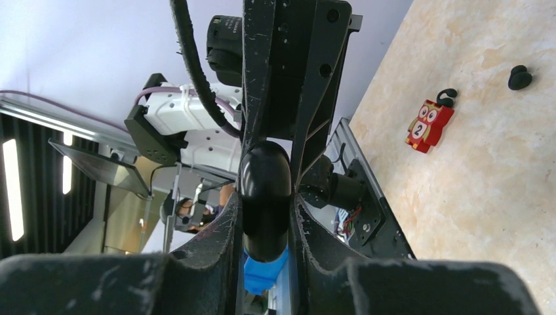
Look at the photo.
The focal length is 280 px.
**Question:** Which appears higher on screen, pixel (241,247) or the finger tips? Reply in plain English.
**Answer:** The finger tips are higher in the image.

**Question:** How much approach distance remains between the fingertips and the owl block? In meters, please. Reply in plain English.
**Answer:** The fingertips would draw even with the owl block after a forward move of 0.211 m.

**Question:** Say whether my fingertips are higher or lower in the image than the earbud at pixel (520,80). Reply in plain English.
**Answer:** The fingertips are lower in the image.

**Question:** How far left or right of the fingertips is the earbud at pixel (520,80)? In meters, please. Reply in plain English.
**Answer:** The off-center distance of the earbud at pixel (520,80) from the gripper centerline is 0.254 m to the right.

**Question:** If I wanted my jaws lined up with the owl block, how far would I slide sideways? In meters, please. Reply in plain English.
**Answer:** In the left-right direction, the owl block is displaced from the claw by 0.215 m to the right.

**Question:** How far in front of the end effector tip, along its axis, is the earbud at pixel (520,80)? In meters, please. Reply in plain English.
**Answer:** Only counting the approach direction, the earbud at pixel (520,80) is forward of the fingertip plane by 0.167 m.

